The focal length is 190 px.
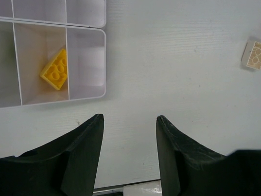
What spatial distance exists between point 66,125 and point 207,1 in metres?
0.339

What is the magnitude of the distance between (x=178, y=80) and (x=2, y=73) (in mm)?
283

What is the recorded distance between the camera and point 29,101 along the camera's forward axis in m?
0.235

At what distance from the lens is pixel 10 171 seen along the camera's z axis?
4.7 centimetres

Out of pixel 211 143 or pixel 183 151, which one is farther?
pixel 211 143

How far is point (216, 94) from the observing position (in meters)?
0.374

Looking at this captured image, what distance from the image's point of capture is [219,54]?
1.168ft

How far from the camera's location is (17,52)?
20.8 cm

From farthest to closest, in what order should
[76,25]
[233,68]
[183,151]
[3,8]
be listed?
[233,68]
[3,8]
[76,25]
[183,151]

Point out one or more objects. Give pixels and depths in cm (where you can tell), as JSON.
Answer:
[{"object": "yellow brick", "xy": [55, 68], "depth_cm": 28.9}, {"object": "white tray", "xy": [103, 55]}]

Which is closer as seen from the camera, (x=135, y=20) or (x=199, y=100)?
(x=135, y=20)

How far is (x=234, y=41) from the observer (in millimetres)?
354

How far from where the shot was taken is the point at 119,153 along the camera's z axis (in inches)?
14.83

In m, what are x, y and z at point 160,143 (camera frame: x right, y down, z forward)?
(0.019, 0.029, 0.119)

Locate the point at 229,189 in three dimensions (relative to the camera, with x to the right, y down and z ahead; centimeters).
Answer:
(2.0, 1.9, 3.8)

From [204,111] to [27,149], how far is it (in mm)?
345

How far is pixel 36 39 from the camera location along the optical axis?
266mm

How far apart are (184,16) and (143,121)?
20.8cm
